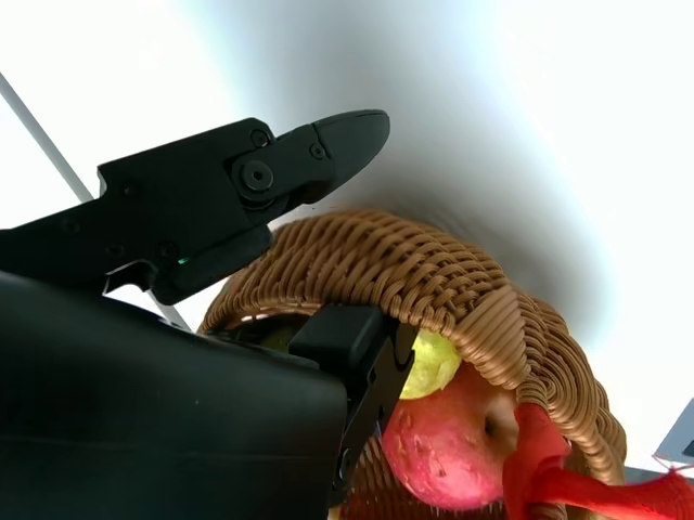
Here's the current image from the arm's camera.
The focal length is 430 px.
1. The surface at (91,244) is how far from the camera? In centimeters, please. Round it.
around 7 cm
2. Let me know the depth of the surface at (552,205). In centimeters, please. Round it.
around 19 cm
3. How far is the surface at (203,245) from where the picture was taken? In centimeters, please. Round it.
around 8 cm
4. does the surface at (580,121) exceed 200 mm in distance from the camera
no
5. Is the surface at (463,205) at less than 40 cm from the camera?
yes
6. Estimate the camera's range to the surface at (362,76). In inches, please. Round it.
around 7 in
